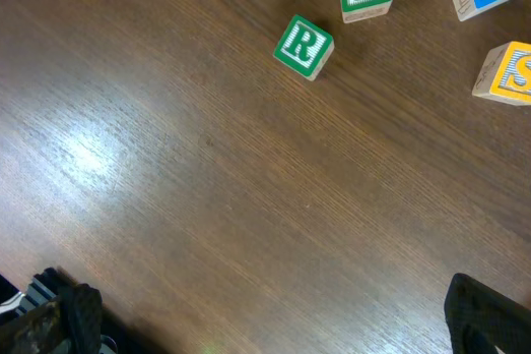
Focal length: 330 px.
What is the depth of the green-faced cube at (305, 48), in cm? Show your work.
Physical span ~ 3.3 cm
Opposite edges: (283, 34), (325, 60)
Span in the image = sqrt((325 - 283)**2 + (60 - 34)**2) = 49 px
Distance = focal length * physical span / span in the image = 330 * 3.3 / 49 = 22.2 cm
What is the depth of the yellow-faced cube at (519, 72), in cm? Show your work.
Physical span ~ 3.4 cm
Opposite edges: (512, 104), (526, 44)
Span in the image = sqrt((526 - 512)**2 + (104 - 44)**2) = 62 px
Distance = focal length * physical span / span in the image = 330 * 3.4 / 62 = 18.1 cm
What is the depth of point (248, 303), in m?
0.308
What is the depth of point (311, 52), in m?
0.217
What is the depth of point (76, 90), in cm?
30.4
